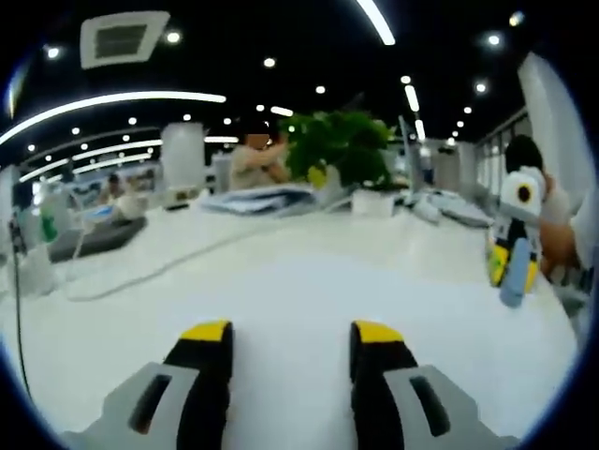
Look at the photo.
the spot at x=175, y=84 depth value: 2.31 meters
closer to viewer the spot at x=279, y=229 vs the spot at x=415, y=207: the spot at x=279, y=229
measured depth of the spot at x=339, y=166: 0.43 meters
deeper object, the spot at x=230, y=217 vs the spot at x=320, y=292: the spot at x=230, y=217
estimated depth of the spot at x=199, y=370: 0.06 meters
